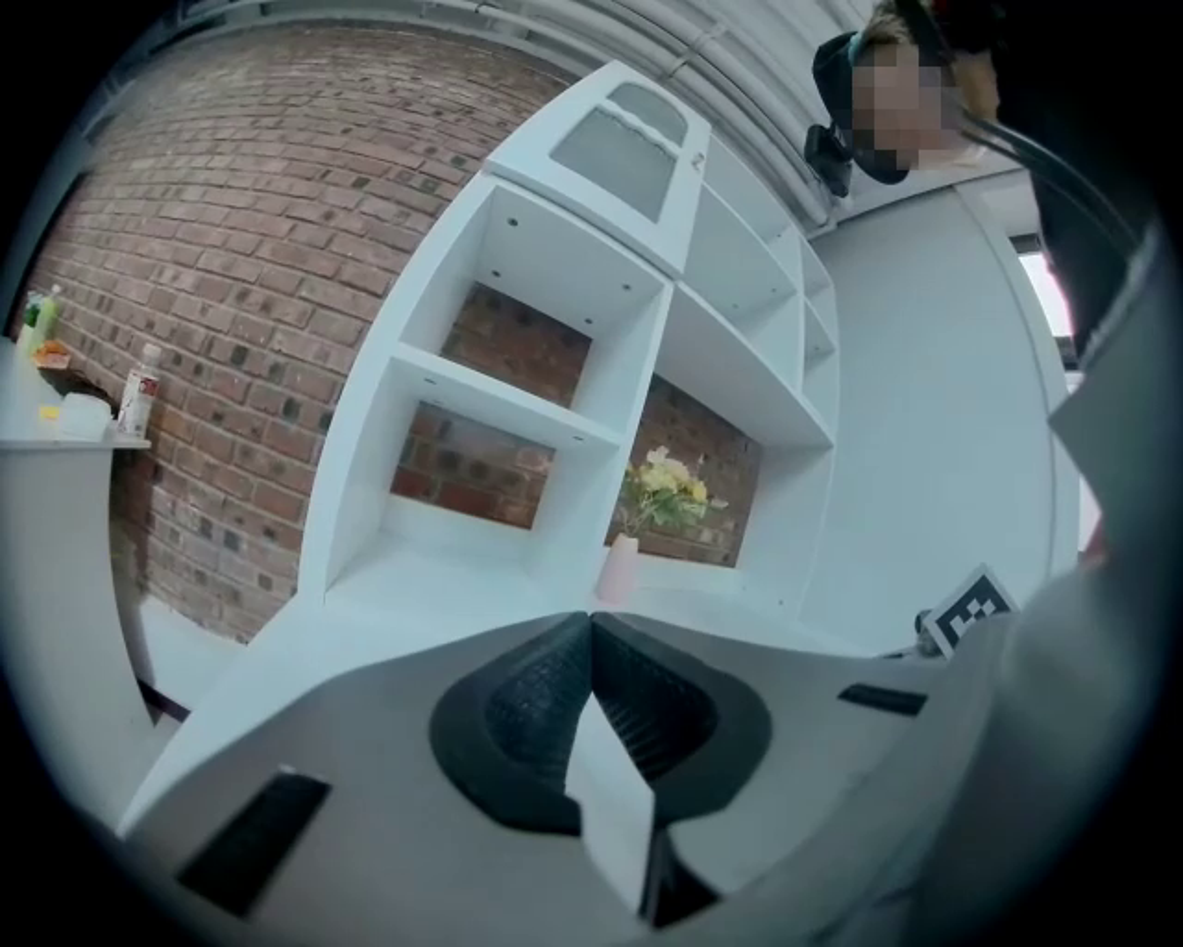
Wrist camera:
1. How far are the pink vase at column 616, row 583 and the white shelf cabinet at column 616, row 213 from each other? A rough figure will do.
0.57 m
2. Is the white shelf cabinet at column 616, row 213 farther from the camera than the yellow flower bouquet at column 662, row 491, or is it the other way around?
The yellow flower bouquet
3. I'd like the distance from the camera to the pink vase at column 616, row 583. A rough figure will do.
0.48 m
